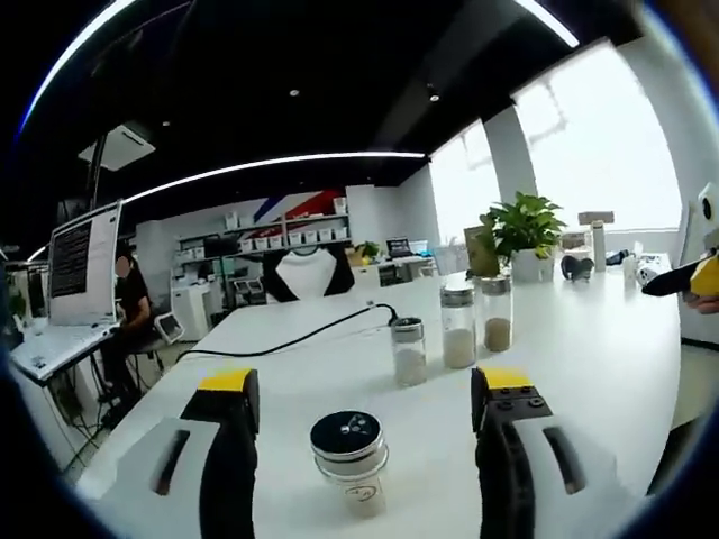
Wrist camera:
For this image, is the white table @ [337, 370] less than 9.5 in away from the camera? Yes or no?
no

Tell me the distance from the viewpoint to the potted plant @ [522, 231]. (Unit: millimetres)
761 mm

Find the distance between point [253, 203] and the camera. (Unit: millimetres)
4712 mm

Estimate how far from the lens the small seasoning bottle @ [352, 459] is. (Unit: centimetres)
9.5 cm

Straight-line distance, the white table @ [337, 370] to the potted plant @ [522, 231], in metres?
0.821 m

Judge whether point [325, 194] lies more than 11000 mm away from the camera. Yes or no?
no

